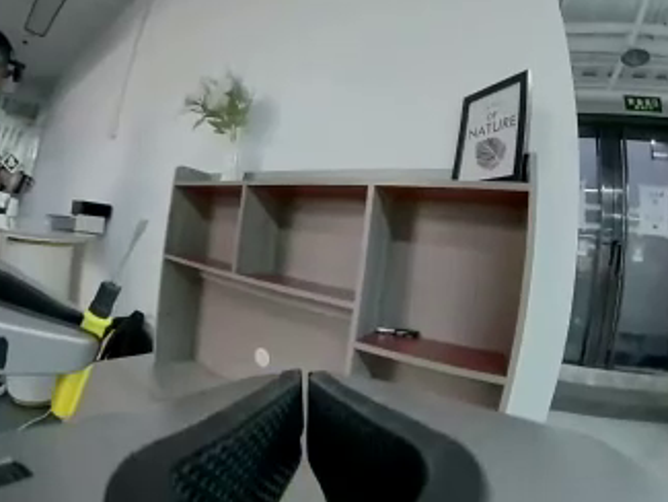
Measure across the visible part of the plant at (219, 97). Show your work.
Physical span ≈ 16.3 cm
Opposite edges: (210, 127), (228, 72)
Span in pixels = √((228 − 210)² + (127 − 72)²) = 58 px
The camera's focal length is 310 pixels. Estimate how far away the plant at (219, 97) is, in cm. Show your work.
Depth = focal length × physical span / span in pixels = 310 × 16.3 / 58 = 87.1 cm
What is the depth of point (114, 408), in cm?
59.5
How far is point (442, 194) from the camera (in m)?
0.529
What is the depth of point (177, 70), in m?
1.291
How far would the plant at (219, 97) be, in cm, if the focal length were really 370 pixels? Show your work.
Depth = focal length × physical span / span in pixels = 370 × 16.3 / 58 = 104.0 cm
